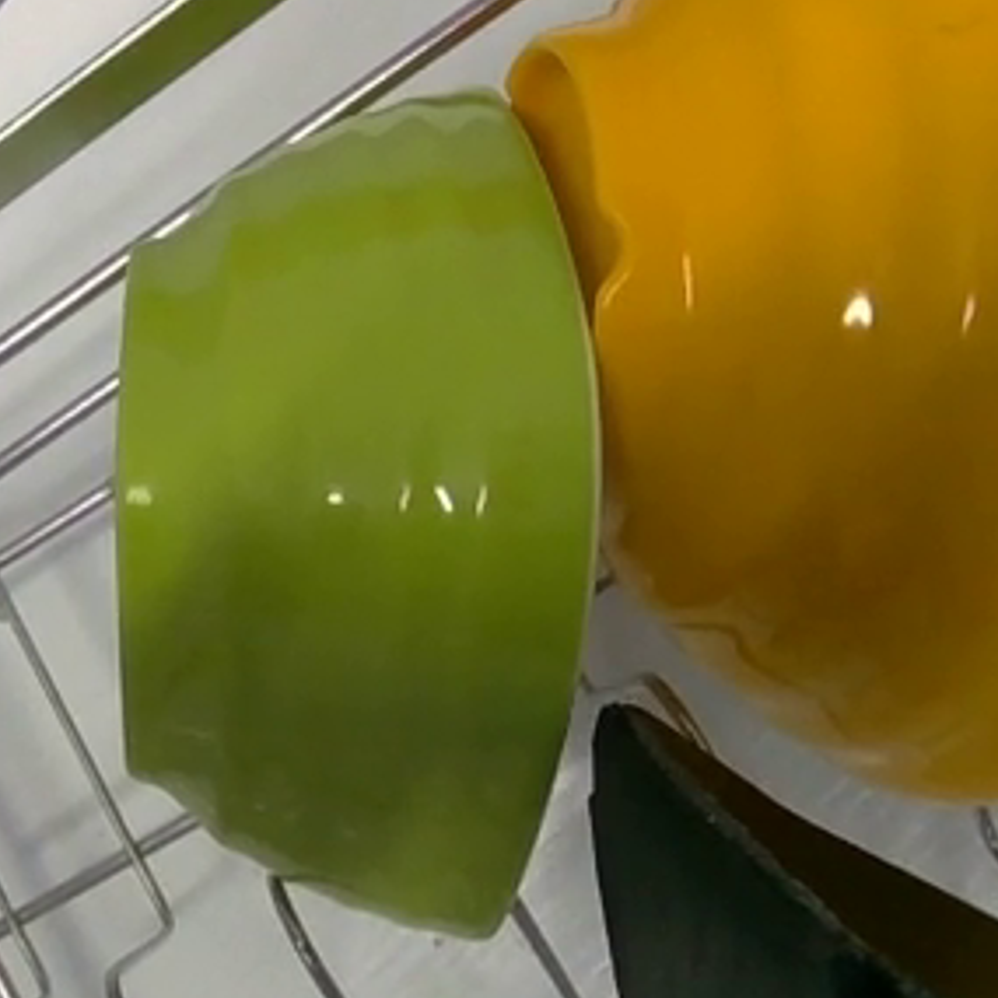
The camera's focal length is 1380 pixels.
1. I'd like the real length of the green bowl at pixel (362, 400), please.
94 millimeters end to end.
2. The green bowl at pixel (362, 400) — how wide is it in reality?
It's about 51 millimeters across.
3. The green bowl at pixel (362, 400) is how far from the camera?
140 millimeters.
